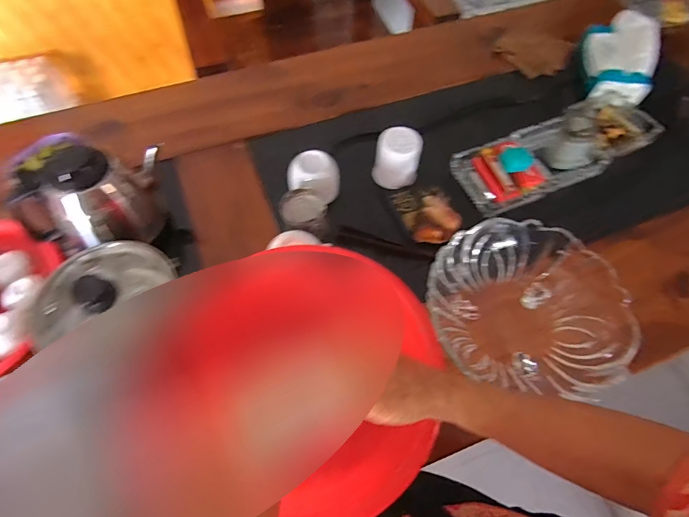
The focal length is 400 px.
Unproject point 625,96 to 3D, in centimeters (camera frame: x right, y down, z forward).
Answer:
(51.7, -29.7, 73.7)

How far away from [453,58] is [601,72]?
0.924 ft

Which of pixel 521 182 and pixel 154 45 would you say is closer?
pixel 521 182

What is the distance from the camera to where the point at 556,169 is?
0.69 metres

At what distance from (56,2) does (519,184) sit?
1.59m

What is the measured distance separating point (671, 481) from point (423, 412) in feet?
0.53

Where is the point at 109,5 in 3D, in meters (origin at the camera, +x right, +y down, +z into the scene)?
(-0.802, -0.863, 1.367)

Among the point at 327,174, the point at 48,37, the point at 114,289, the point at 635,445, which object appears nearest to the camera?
the point at 635,445

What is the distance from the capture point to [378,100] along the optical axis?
846 millimetres

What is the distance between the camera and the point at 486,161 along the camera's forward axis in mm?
648

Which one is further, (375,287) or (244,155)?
(244,155)

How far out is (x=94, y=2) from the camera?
1.35 m

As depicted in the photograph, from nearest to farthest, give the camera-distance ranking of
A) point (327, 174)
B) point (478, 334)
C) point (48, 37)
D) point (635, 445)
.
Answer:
point (635, 445) → point (478, 334) → point (327, 174) → point (48, 37)

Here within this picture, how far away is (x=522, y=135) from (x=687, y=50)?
21.15 inches

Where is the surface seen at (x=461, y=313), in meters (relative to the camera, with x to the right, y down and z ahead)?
(0.154, 0.072, 0.524)

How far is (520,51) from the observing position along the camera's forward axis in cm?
80.9

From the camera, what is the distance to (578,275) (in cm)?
49.9

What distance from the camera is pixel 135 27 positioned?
1427mm

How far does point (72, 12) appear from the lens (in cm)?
136.1

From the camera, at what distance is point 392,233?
2.095ft

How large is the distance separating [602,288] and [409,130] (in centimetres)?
34.9

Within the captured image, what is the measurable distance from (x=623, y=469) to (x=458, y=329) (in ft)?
0.79

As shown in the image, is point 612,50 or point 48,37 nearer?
point 612,50
